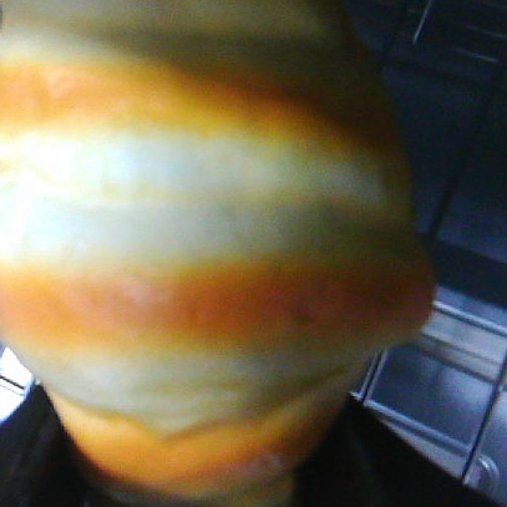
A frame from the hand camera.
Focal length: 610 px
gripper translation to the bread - right 0.000 meters; up 0.047 meters; back 0.039 meters
